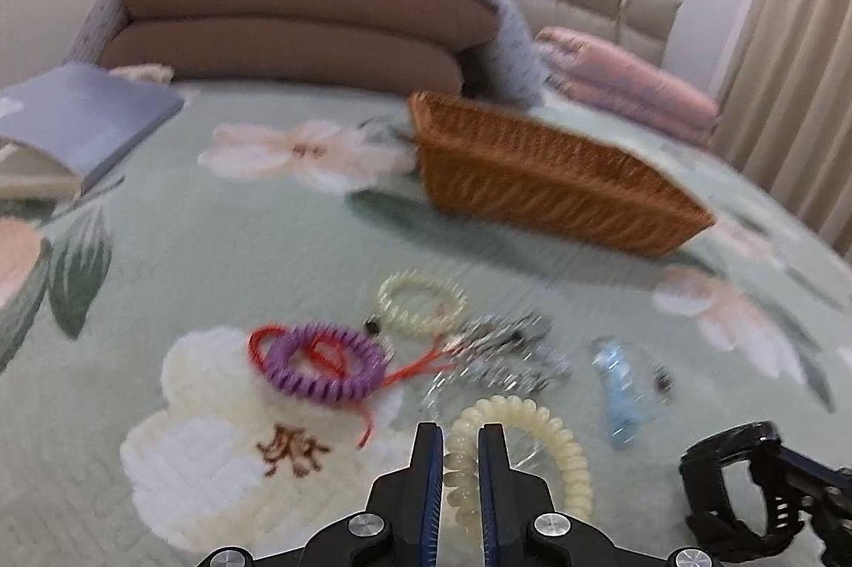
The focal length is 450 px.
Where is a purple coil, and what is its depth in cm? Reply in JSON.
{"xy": [291, 382], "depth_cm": 17.5}
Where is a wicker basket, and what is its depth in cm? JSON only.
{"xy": [487, 163], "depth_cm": 30.7}
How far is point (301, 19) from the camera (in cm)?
56.1
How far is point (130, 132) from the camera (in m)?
0.321
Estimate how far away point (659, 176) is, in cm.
46.5
